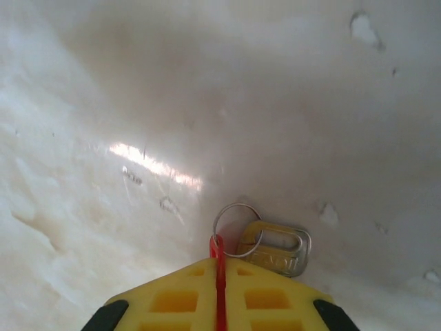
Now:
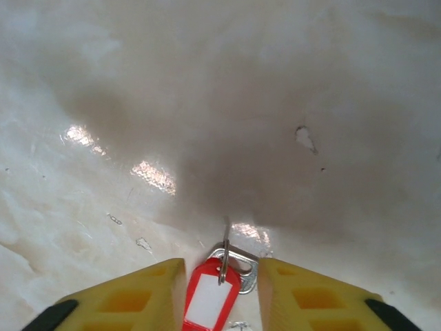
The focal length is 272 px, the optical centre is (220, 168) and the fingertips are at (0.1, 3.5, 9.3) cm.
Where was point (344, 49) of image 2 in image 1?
out of view
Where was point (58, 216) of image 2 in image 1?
[73, 181]
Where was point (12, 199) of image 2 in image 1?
[26, 167]
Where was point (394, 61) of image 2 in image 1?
out of view
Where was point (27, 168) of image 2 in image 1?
[36, 127]
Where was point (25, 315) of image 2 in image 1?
[52, 301]
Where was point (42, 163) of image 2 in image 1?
[50, 119]
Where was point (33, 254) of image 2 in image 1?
[53, 230]
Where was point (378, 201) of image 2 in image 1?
out of view
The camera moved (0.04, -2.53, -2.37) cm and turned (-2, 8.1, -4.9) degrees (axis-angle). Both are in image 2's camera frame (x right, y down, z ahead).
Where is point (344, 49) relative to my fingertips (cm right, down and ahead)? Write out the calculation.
Match in image 1: out of view, so can't triangulate
Estimated depth ≈ 8.9 cm
Right of the camera = (x - centre x) × depth / focal length = (344 - 220) × 8.9 / 272 = 4.1 cm
Down from the camera = (y - centre y) × depth / focal length = (49 - 168) × 8.9 / 272 = -3.9 cm
From the fingertips = (right, down, depth) - fingertips = (4.1, -3.9, 8.9) - (0.1, 3.5, 9.3) = (4.0, -7.4, -0.4) cm
Between the fingers? no
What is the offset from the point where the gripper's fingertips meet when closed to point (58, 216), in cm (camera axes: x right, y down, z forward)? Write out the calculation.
Match in image 1: (73, 181)
Lens distortion: small
Corrected for the turn = (73, 181) rotated by (2, -8.1, 4.9) degrees = (19, 157)
Parallax in y = 157 - 216 = -59 px
Pixels from centre = 157 - 168 = -11 px
Depth = (focal length × move down - pixels from centre × move ahead) / parallax = (272 × (-2.53) - (-11) × (-2.37)) / (-59) = (-688.16 - 26.07) / (-59) = -714.23 / (-59) = 12.1 cm
Right of the camera = (x - centre x) × depth / focal length = (58 - 220) × 12.1 / 272 = -7.2 cm
Down from the camera = (y - centre y) × depth / focal length = (216 - 168) × 12.1 / 272 = 2.1 cm
From the fingertips = (right, down, depth) - fingertips = (-7.2, 2.1, 12.1) - (0.1, 3.5, 9.3) = (-7.3, -1.4, 2.8) cm
Between the fingers? no
